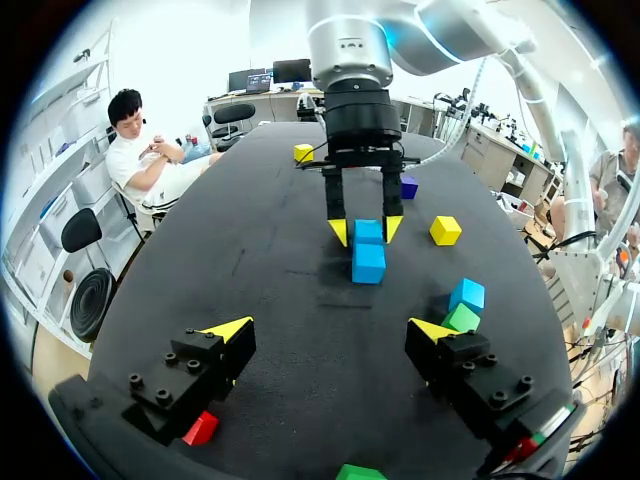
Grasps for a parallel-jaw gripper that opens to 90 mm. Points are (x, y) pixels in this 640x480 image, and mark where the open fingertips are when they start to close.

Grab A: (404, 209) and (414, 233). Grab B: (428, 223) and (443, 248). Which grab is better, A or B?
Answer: B

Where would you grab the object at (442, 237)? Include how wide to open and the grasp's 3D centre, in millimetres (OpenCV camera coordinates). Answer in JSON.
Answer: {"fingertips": [[432, 219], [458, 254]], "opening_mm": 71, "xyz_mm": [166, -13, 271]}

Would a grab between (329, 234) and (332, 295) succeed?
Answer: No

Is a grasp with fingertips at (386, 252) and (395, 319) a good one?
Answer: No

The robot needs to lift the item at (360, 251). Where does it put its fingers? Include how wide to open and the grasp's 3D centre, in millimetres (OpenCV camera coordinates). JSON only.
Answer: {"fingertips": [[349, 229], [387, 283]], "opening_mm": 89, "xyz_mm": [43, 11, 241]}

